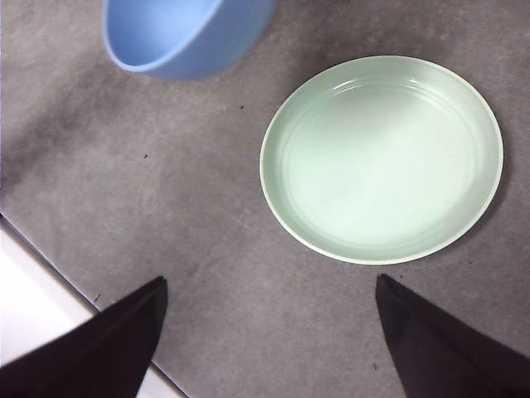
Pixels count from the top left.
Query: Is the blue bowl at pixel (168, 39) neither right of the centre nor in the exact middle of the photo?
Result: yes
Query: Which side of the green plate at pixel (382, 157) would you tap to send it toward the middle of the picture, left or right?
Result: right
